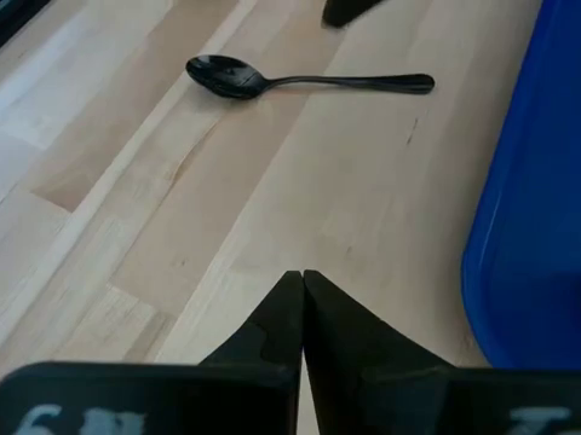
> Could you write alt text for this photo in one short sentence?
A dark, shiny spoon lies on pale wood near a blue object, with black gripper fingers in the foreground.
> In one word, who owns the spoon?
Unknown
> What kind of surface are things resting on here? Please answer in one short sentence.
They are resting on a light wooden surface made of joined planks.
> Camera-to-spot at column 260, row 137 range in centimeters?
26.3
